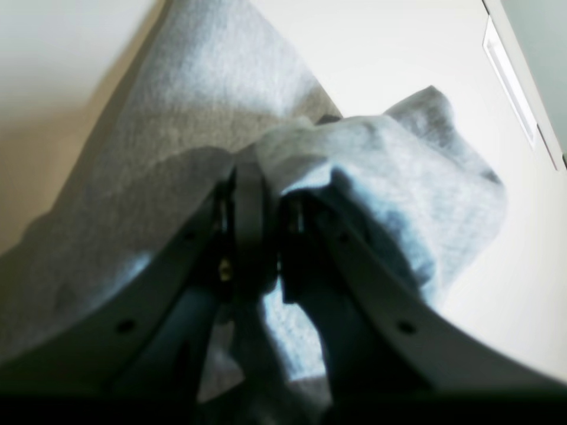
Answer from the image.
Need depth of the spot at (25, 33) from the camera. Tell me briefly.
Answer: Somewhere near 10.9cm.
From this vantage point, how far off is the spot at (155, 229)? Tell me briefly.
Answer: Looks like 12.4cm.
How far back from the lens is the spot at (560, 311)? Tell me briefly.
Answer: That's 58.5cm.
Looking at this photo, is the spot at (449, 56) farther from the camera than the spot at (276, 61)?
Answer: yes
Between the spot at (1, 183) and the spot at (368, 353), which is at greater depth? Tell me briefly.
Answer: The more distant is the spot at (1, 183).
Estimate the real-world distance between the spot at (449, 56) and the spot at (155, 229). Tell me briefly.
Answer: I get 36.5cm.
